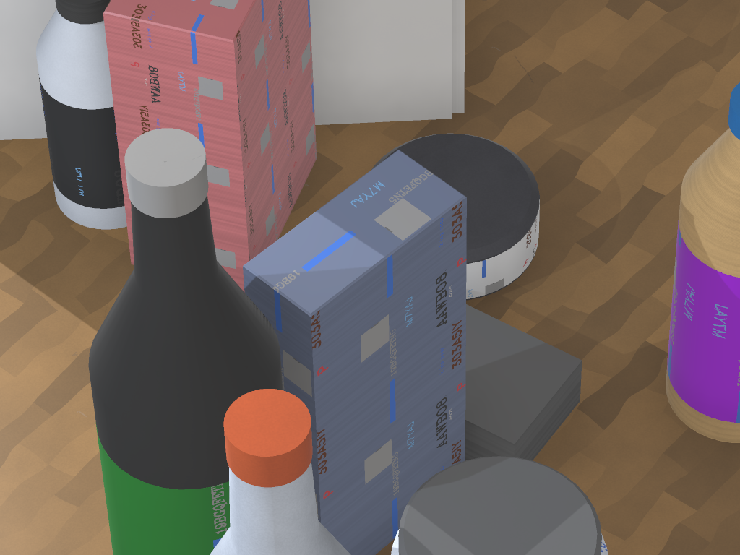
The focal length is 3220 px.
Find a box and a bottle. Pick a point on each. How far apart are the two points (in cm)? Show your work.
Box: pixel (373, 342), depth ≈ 133.0 cm
Bottle: pixel (173, 360), depth ≈ 123.4 cm
Difference across the image ≈ 7.7 cm
Depth difference = 133.0 - 123.4 = 9.6 cm
Total distance = √(difference across the image² + depth difference²) = √(7.7² + 9.6²) = 12.3 cm
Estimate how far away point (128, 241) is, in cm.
154.2
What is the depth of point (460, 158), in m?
1.55
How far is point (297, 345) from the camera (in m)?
1.30
